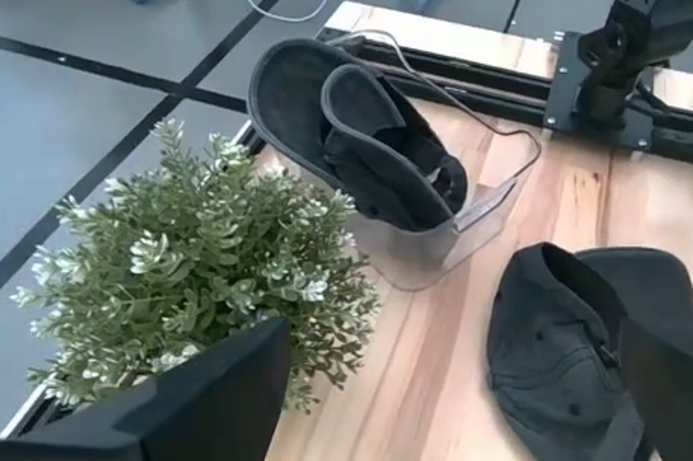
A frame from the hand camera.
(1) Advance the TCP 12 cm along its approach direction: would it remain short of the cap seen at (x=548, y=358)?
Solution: yes
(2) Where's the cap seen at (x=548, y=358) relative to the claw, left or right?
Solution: right
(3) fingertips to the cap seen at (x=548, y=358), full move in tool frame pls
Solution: right by 10.2 cm; down by 16.8 cm; forward by 26.5 cm
